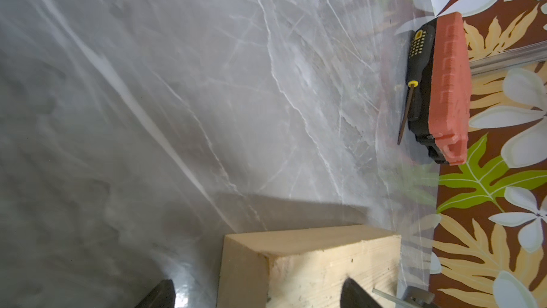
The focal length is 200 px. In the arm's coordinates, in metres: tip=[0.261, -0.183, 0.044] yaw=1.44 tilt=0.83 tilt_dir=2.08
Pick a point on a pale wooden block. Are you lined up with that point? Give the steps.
Pale wooden block: pixel (284, 273)
Going straight down, the gripper lands at: (256, 292)
Offset right in the image ~ 0.012 m
Offset up in the image ~ 0.008 m
Image right, in the arm's axes = (cos(yaw), sin(yaw)) = (cos(1.44), sin(1.44)) = (0.130, 0.991)
Image up, in the arm's axes = (-sin(yaw), cos(yaw)) = (-0.991, 0.130)
Move = offset right * image right + offset up * image up = 0.012 * (0.130, 0.991) + 0.008 * (-0.991, 0.130) = (-0.006, 0.013) m
Goal = tip + move = (0.261, -0.183) + (-0.006, 0.013) = (0.255, -0.170) m
Length of the move = sqrt((-0.006)**2 + 0.013**2) = 0.014 m
Lined up (within 0.02 m)? 0.014 < 0.02, so yes
